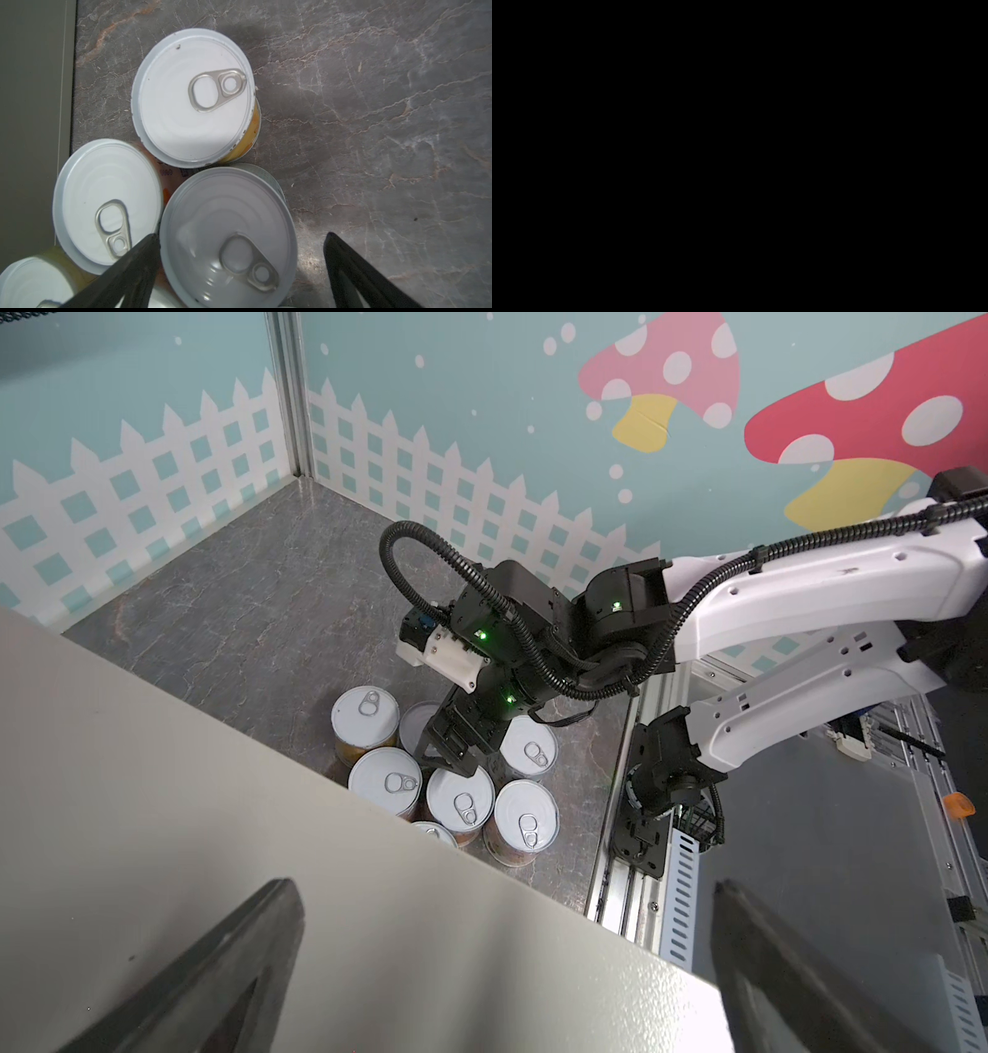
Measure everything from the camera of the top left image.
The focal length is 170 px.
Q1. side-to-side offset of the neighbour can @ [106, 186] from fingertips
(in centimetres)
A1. Looks like 8.2 centimetres left.

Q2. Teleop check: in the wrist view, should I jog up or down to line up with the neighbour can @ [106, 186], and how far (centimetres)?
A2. Target offset 1.9 centimetres up.

